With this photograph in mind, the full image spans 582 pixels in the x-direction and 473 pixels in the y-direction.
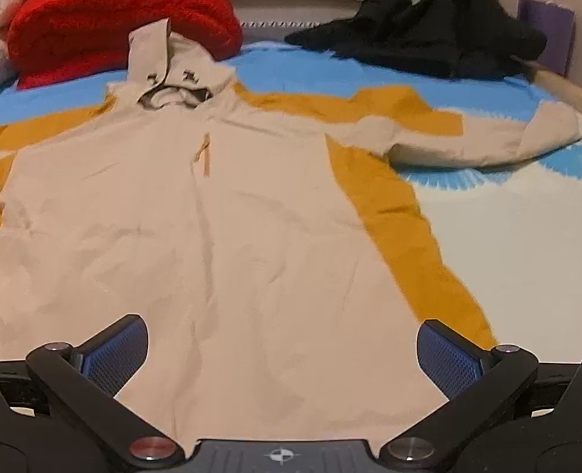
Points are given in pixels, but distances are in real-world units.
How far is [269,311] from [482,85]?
92.2 cm

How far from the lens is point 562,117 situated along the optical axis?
2.495 ft

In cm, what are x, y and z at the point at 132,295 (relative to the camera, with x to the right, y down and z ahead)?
(-14.4, 5.5, 38.0)

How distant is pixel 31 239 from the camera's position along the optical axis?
1.431 ft

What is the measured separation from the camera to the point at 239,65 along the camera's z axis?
3.347ft

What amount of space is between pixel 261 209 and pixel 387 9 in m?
0.973

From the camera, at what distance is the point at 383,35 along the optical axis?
3.746 feet

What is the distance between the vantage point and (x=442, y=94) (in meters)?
0.926

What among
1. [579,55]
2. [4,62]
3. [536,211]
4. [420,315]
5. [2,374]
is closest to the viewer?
[2,374]

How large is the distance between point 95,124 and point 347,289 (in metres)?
0.525

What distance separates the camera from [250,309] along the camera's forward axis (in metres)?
0.374

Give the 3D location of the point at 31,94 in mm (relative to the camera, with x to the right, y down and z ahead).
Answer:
(-645, -349, 912)

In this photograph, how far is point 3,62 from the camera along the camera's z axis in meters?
0.919

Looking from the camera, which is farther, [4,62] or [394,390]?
[4,62]

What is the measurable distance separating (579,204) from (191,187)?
56.0cm

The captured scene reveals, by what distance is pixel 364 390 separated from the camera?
1.002 feet

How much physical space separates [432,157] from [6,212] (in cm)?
58.7

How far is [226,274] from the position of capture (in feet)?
1.345

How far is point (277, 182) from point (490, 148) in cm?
36.9

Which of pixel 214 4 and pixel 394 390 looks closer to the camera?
pixel 394 390

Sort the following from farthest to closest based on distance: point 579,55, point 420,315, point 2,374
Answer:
1. point 579,55
2. point 420,315
3. point 2,374

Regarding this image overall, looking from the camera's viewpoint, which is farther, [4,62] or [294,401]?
[4,62]

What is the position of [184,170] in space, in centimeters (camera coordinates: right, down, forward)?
(-14.3, -8.8, 56.9)
